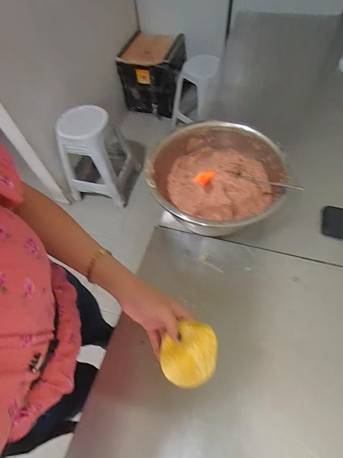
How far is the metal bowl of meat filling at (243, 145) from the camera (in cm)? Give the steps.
Endpoints: (145, 176), (289, 177)
Real size: about 32.7 cm
Size in the image = sqrt((289 - 145)^2 + (177 - 176)^2) = 144 px
Focal length: about 250 px
Distance from the camera = focal length * real size / size in the image = 250 * 32.7 / 144 = 56.8 cm
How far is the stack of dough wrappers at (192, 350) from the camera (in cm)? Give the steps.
Endpoints: (187, 320), (187, 389)
Real size: about 10.0 cm
Size in the image = 389 - 320 = 69 px
Distance from the camera = focal length * real size / size in the image = 250 * 10.0 / 69 = 36.2 cm
